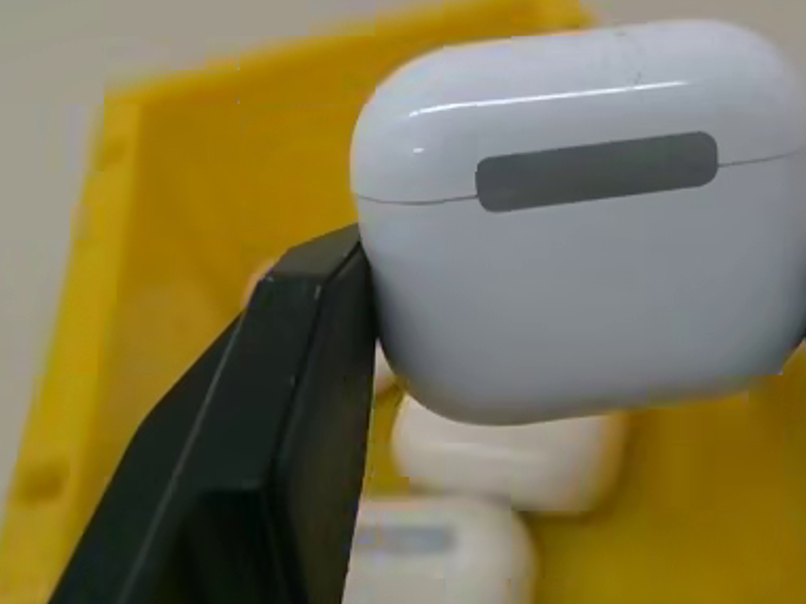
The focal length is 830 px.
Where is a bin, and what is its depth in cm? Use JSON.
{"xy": [194, 185], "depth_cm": 19.7}
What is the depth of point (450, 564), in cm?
16.0
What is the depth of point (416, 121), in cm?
8.5
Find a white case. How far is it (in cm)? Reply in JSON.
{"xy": [588, 217], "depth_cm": 8.7}
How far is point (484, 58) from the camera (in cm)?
8.9
